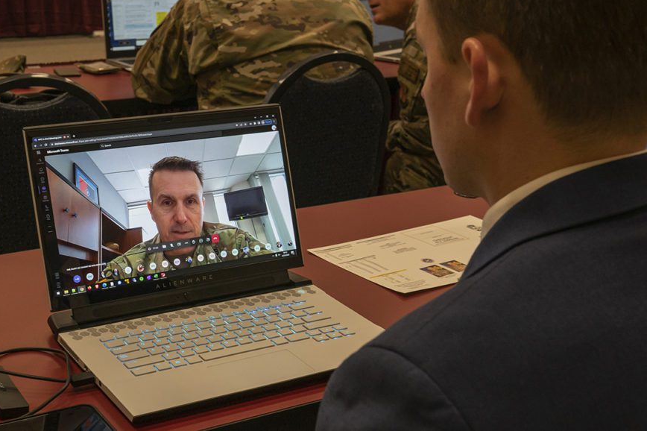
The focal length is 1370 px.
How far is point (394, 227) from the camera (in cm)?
202.1
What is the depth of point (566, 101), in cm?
116.6
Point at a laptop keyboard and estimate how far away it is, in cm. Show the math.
Position in the image: (215, 334)
Edges: (83, 334), (337, 321)
Size in pixels = √((337 - 83)² + (334 - 321)²) = 254 px
Actual size ≈ 30.1 cm
Depth = focal length × actual size / size in pixels = 1370 × 30.1 / 254 = 162.4 cm
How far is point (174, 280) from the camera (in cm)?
169.2
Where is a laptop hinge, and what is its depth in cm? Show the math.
Position in the image: (173, 300)
Edges: (47, 323), (308, 279)
Size in pixels = √((308 - 47)² + (323 - 279)²) = 265 px
Actual size ≈ 32.5 cm
Depth = focal length × actual size / size in pixels = 1370 × 32.5 / 265 = 168.0 cm
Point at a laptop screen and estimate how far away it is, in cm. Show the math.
Position in the image: (178, 211)
Edges: (39, 218), (290, 186)
Size in pixels = √((290 - 39)² + (218 - 186)²) = 253 px
Actual size ≈ 31.2 cm
Depth = focal length × actual size / size in pixels = 1370 × 31.2 / 253 = 168.9 cm
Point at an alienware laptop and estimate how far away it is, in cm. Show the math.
Position in the image: (182, 276)
Edges: (57, 126), (292, 382)
Size in pixels = √((292 - 57)² + (382 - 126)²) = 348 px
Actual size ≈ 42.1 cm
Depth = focal length × actual size / size in pixels = 1370 × 42.1 / 348 = 165.7 cm
